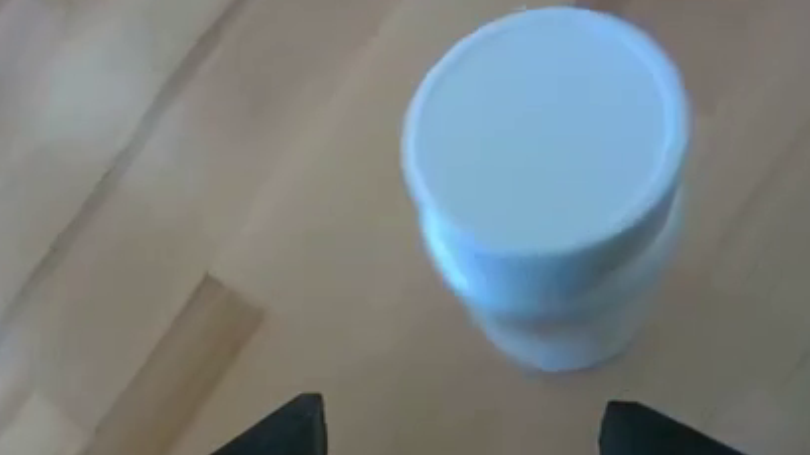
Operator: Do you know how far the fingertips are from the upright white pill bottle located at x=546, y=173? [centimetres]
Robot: 4.8 cm.
